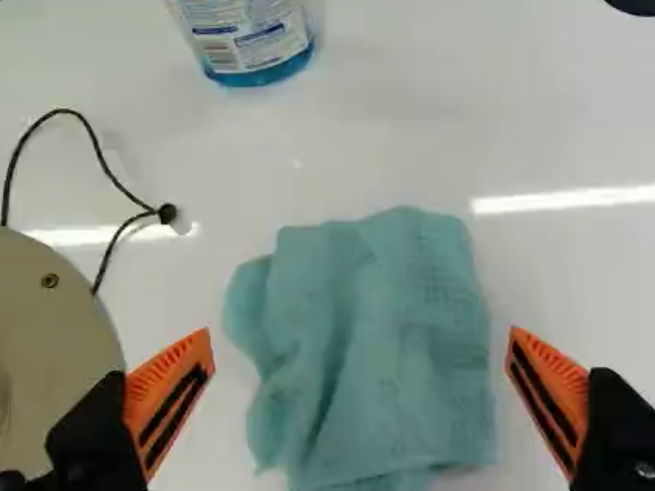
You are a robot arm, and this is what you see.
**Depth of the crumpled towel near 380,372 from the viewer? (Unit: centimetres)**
22.6

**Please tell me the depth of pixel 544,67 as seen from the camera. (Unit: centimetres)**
34.1

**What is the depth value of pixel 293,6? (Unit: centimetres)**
31.5

